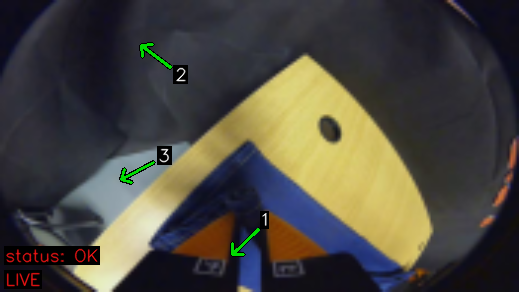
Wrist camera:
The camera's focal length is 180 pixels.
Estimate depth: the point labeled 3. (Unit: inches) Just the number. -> 29.8
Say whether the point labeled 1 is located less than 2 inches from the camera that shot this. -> no
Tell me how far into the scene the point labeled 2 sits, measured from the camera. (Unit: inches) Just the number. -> 12.2
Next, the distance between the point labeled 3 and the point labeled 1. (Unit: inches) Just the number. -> 40.6
